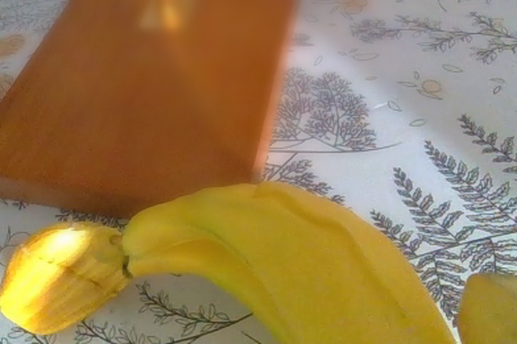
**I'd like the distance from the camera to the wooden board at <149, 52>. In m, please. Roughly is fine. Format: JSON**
{"value_m": 0.23}

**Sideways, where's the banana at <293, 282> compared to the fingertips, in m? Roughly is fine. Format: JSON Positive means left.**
{"left_m": -0.02}

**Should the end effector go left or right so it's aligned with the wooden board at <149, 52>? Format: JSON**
{"value": "left"}

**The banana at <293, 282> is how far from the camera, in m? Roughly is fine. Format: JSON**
{"value_m": 0.11}

